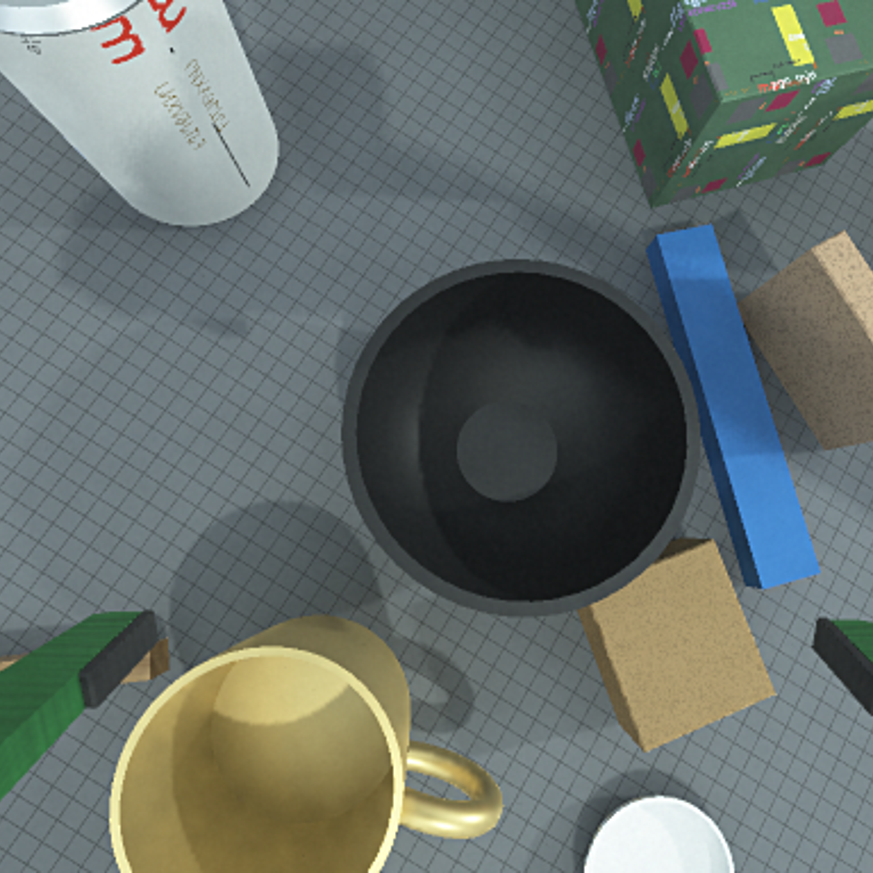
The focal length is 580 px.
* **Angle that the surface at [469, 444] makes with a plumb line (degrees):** 88
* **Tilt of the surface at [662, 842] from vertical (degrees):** 90
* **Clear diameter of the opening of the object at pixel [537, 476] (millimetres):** 114
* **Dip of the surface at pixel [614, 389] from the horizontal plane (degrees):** 55
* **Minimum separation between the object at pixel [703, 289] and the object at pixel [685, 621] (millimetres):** 19
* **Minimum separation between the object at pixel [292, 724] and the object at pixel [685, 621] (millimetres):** 54
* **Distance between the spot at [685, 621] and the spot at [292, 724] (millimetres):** 156
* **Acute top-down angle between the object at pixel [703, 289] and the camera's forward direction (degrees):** 11
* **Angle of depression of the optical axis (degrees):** 81
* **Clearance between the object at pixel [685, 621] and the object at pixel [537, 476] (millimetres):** 5
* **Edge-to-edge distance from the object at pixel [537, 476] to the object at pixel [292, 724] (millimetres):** 31
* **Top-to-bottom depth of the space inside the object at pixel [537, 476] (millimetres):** 56
